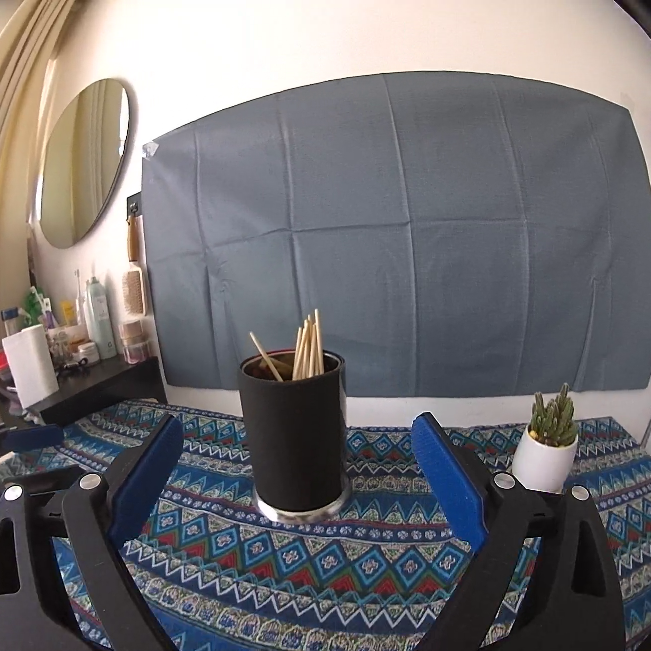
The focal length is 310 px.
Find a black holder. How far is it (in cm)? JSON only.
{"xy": [295, 425], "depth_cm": 26.2}
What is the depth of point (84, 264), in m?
0.763
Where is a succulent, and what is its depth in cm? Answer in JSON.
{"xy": [548, 416], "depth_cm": 23.0}
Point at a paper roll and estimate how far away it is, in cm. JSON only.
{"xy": [31, 367], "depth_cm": 45.4}
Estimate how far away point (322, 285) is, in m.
0.531
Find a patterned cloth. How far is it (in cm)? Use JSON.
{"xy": [225, 577], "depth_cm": 20.7}
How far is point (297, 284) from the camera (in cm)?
54.6
